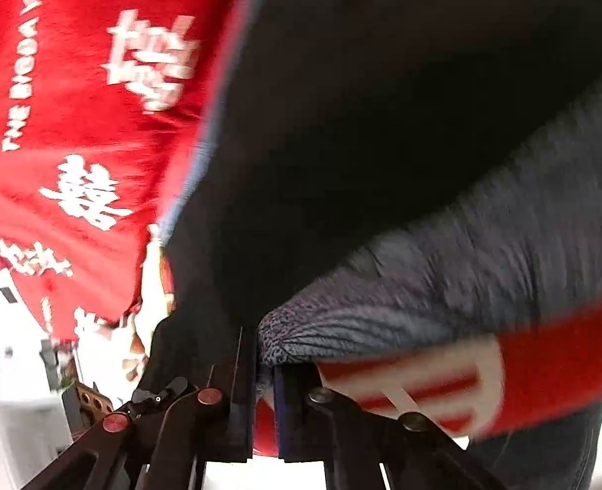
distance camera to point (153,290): 23.2 inches
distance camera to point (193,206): 13.9 inches
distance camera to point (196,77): 15.0 inches
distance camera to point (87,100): 14.6 inches
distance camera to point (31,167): 16.4 inches
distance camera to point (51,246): 24.1 inches
